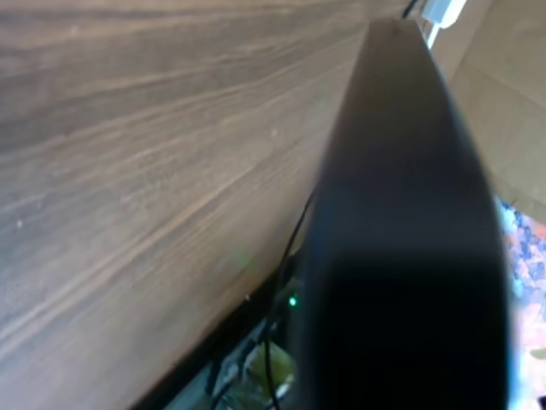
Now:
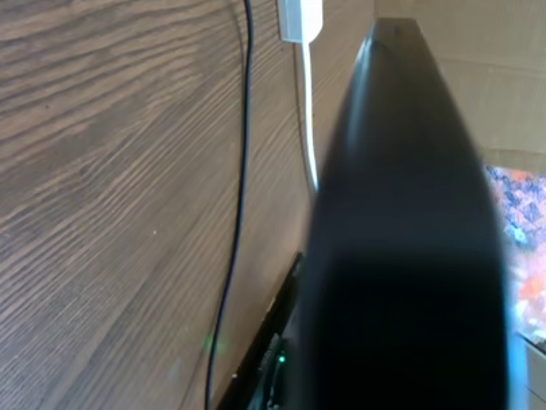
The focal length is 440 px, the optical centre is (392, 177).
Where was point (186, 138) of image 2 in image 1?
[331, 63]
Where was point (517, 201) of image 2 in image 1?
[528, 255]
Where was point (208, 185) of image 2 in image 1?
[320, 113]
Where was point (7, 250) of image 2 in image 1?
[197, 88]
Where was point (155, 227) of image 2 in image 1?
[277, 129]
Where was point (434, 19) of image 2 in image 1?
[530, 57]
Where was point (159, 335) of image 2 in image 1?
[229, 228]
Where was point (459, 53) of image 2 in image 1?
[538, 97]
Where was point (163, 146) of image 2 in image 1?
[316, 60]
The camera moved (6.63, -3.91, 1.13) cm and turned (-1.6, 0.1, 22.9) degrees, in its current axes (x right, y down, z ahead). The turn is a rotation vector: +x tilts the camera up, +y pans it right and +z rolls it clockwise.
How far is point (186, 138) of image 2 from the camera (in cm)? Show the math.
Match in image 1: (331, 63)
Lens distortion: small
With the camera's turn undone = (331, 63) rotated by (1.6, -0.1, -22.9) degrees = (288, 83)
Shift in x = 288 - 186 = 102 px
Pixels from centre = 288 - 392 = -104 px
Depth = (focal length × move right - pixels from centre × move ahead) / shift = (440 × 6.63 - (-104) × 1.13) / 102 = (2917.2 - (-117.52)) / 102 = 3034.72 / 102 = 29.8 cm
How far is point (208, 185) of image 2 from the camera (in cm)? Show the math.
Match in image 1: (320, 113)
Lens distortion: small
With the camera's turn undone = (320, 113) rotated by (1.6, -0.1, -22.9) degrees = (297, 134)
Shift in x = 297 - 208 = 89 px
Pixels from centre = 297 - 392 = -95 px
Depth = (focal length × move right - pixels from centre × move ahead) / shift = (440 × 6.63 - (-95) × 1.13) / 89 = (2917.2 - (-107.35)) / 89 = 3024.55 / 89 = 34.0 cm
